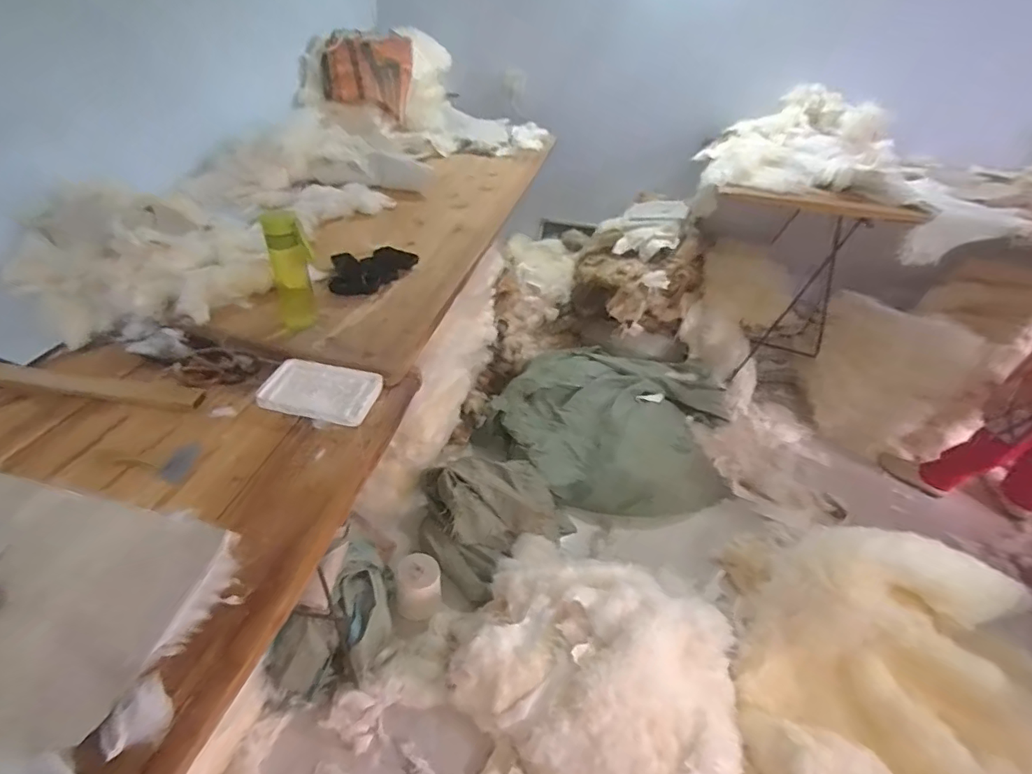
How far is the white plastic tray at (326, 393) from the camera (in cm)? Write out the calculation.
Opposite edges: (264, 382), (375, 402)
True size ≈ 19.3 cm
Size in the image = √((375 − 264)² + (402 − 382)²) = 113 px
Focal length ≈ 520 px
Distance = focal length × true size ÷ size in the image = 520 × 19.3 ÷ 113 = 88.8 cm
